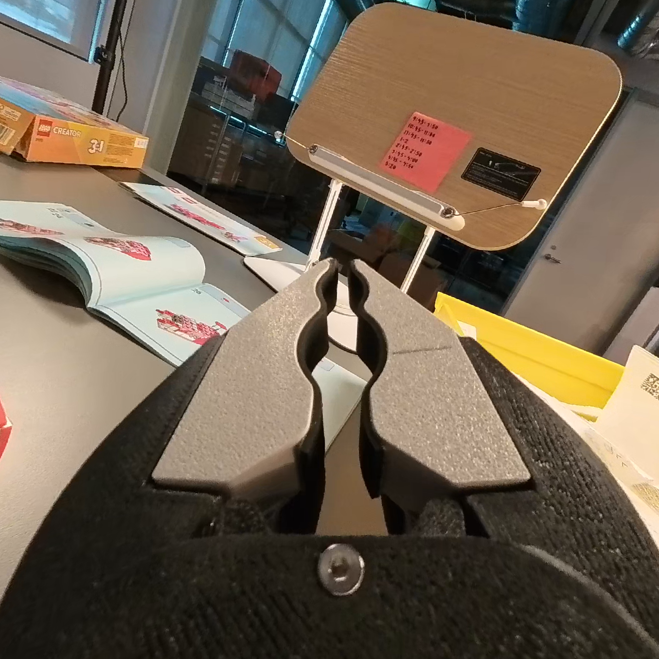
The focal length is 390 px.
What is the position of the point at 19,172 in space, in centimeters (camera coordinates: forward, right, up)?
(46.1, -36.6, 19.0)

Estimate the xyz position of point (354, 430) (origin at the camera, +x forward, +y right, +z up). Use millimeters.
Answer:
(291, 18, -70)

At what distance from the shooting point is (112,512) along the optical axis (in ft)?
0.21

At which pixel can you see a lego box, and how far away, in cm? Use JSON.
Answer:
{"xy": [29, 129], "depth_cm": 47.4}

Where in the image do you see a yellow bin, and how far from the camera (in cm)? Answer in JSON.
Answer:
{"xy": [534, 346], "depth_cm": 34.4}

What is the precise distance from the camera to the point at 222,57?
3.93 m

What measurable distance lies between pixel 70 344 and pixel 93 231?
202 mm

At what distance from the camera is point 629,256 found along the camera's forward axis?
10.960 feet

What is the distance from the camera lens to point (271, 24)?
4.27m

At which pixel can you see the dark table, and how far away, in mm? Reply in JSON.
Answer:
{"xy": [29, 336], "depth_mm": 239}

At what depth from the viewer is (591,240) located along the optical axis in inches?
134.89

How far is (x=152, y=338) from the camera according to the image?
282 mm

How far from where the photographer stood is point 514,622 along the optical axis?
0.05 metres

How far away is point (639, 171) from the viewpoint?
317.1cm

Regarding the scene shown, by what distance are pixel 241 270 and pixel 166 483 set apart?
17.19 inches

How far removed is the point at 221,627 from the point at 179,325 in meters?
0.29

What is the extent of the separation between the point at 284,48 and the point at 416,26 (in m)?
5.27
